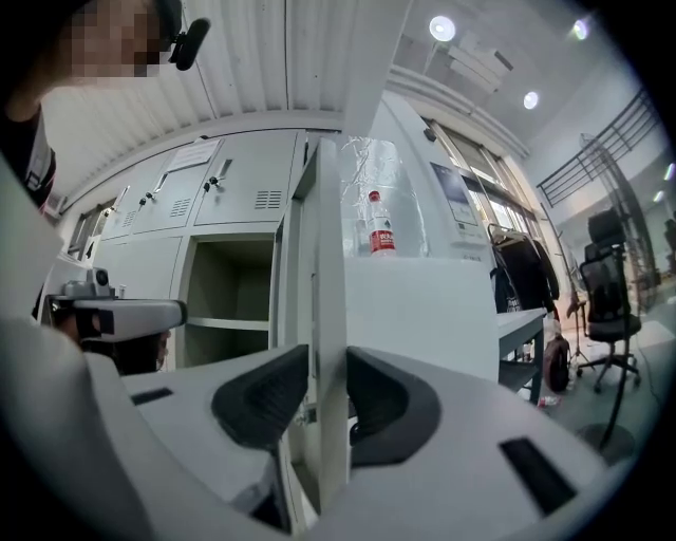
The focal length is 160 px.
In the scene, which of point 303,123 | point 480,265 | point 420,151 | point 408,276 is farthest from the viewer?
point 420,151

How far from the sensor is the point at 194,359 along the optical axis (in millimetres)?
321

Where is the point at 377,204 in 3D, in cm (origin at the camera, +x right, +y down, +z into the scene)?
(13.2, -18.6, 42.5)

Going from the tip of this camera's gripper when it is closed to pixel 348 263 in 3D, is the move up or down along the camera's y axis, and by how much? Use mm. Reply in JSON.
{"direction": "up", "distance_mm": 65}

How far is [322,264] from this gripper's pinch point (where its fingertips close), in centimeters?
5.7

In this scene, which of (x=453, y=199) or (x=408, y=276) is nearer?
(x=408, y=276)

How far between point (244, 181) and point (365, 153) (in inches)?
20.15

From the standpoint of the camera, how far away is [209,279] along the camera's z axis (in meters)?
0.436

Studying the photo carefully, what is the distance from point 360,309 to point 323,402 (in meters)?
0.197

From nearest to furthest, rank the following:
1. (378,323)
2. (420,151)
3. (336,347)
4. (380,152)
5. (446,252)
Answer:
(336,347) < (378,323) < (380,152) < (446,252) < (420,151)

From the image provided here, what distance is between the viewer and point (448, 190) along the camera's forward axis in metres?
1.124

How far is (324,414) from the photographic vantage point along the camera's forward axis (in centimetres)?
9.1

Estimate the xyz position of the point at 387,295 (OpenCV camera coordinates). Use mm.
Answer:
(107, 49, 294)

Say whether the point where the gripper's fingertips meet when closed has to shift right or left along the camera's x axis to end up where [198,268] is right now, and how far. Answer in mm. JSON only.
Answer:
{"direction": "left", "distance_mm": 363}

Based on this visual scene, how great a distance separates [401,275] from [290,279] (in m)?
0.225

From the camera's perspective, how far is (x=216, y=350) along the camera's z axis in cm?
44.5

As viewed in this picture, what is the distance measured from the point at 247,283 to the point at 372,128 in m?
1.799

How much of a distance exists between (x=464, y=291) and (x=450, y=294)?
5.1cm

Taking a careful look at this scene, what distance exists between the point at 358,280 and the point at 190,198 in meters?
0.540

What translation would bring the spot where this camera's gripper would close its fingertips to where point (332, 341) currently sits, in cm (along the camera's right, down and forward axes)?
(0.8, -0.4, -0.3)

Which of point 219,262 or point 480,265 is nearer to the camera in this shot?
point 480,265

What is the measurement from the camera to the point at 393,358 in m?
0.079

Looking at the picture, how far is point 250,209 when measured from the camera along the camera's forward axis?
0.375 m

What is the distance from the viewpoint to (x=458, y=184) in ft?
3.867

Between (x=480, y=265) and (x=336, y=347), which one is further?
(x=480, y=265)

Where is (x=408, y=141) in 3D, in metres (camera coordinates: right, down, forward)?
(0.794, -1.330, 1.288)

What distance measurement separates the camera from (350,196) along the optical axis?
0.513 meters
